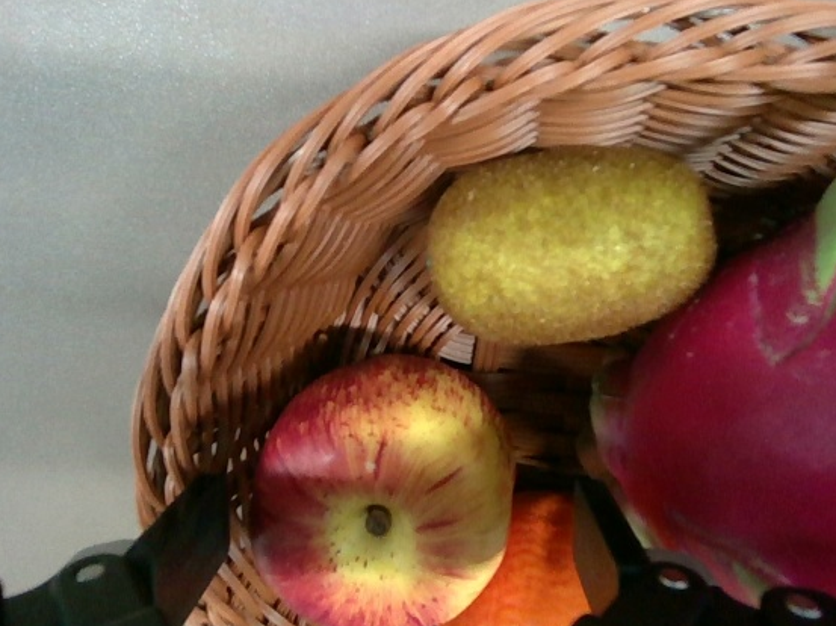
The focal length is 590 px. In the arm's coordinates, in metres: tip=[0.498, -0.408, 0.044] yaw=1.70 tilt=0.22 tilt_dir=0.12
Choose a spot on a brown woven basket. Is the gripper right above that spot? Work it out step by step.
Brown woven basket: pixel (313, 210)
Spot straight below the gripper: (401, 512)
Offset right in the image ≈ -0.013 m
Offset up in the image ≈ 0.088 m
Image right, in the arm's axes = (cos(yaw), sin(yaw)) = (cos(1.70), sin(1.70)) = (-0.129, 0.992)
Image up, in the arm's axes = (-sin(yaw), cos(yaw)) = (-0.992, -0.129)
Move = offset right × image right + offset up × image up = -0.013 × (-0.129, 0.992) + 0.088 × (-0.992, -0.129) = (-0.086, -0.024) m
Target = tip + move = (0.498, -0.408) + (-0.086, -0.024) = (0.412, -0.432) m
Distance to move = √((-0.086)² + (-0.024)²) = 0.089 m
Lined up (within 0.02 m)? 0.089 ≥ 0.02, so no
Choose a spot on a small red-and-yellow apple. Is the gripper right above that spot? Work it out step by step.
Small red-and-yellow apple: pixel (377, 495)
Spot straight below the gripper: (401, 512)
Offset right in the image ≈ -0.003 m
Offset up in the image ≈ 0.022 m
Image right, in the arm's axes = (cos(yaw), sin(yaw)) = (cos(1.70), sin(1.70)) = (-0.129, 0.992)
Image up, in the arm's axes = (-sin(yaw), cos(yaw)) = (-0.992, -0.129)
Move = offset right × image right + offset up × image up = -0.003 × (-0.129, 0.992) + 0.022 × (-0.992, -0.129) = (-0.021, -0.006) m
Target = tip + move = (0.498, -0.408) + (-0.021, -0.006) = (0.477, -0.414) m
Distance to move = √((-0.021)² + (-0.006)²) = 0.022 m
Lined up (within 0.02 m)? 0.022 ≥ 0.02, so no
